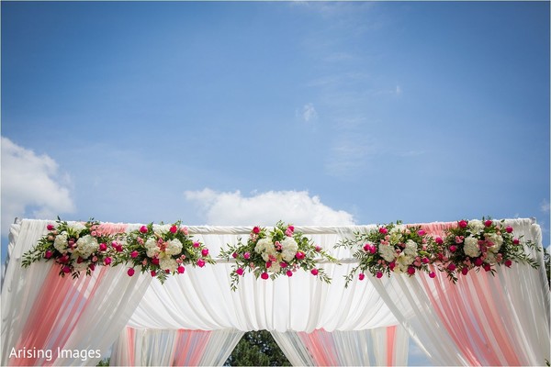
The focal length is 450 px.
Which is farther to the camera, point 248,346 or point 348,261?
point 248,346

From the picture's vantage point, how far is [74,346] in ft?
15.3

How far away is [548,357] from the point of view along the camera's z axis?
465cm

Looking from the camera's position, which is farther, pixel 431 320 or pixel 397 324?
pixel 397 324

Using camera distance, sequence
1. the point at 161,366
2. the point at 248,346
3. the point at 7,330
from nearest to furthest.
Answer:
the point at 7,330, the point at 161,366, the point at 248,346

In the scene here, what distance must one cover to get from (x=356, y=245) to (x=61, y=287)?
3315 mm

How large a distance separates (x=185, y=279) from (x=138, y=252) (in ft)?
2.82

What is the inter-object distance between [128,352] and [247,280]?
2319 millimetres

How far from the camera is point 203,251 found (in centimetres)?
491

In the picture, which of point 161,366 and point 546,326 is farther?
point 161,366

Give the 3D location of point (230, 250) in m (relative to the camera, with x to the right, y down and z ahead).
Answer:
(-0.50, 0.75, 5.05)

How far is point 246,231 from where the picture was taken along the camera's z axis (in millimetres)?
5121

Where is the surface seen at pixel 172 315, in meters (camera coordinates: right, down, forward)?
(-1.33, 1.70, 5.76)

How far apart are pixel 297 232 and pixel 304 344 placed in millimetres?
1843

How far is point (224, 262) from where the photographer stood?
5.09 metres

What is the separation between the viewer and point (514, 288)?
4914 mm

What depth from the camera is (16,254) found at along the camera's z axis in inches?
190

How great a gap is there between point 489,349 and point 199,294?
3.30 metres

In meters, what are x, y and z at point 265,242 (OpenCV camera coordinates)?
(-0.10, 0.64, 4.82)

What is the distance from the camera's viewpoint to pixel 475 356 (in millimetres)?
4727

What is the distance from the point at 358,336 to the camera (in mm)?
6203

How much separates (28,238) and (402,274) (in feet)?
13.7

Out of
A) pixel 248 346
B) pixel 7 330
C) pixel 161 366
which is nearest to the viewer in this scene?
pixel 7 330
